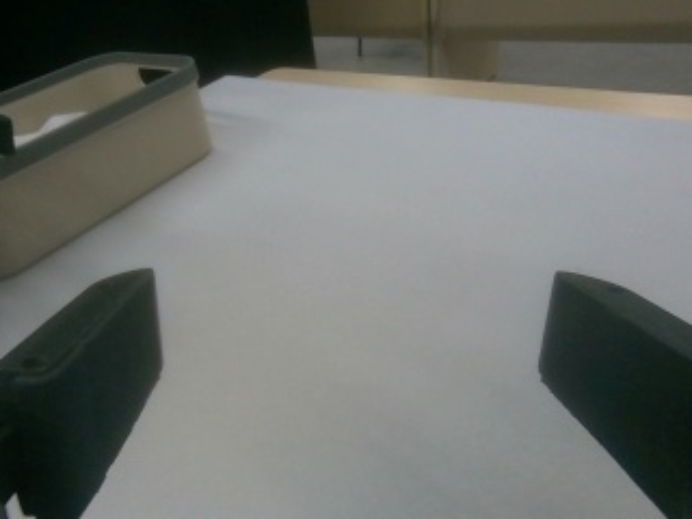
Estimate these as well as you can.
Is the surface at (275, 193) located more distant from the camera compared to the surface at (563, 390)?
yes
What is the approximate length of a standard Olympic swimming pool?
Approximately 50 metres
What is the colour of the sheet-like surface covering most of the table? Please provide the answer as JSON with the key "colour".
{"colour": "white"}
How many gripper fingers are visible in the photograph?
Two gripper fingers
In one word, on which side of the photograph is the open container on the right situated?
Left
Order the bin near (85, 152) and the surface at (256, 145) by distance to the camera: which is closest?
the bin near (85, 152)
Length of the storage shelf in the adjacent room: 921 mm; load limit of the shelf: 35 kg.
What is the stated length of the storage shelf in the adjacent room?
921 mm
